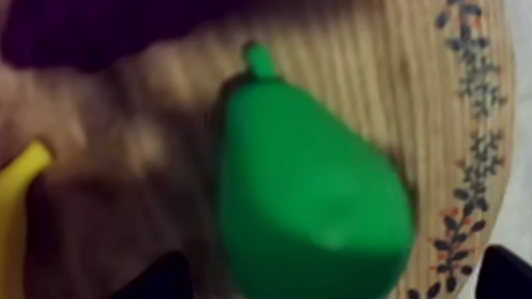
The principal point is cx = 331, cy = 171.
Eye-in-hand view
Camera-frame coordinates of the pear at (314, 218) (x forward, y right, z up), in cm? [12.3, -0.5, -1.3]
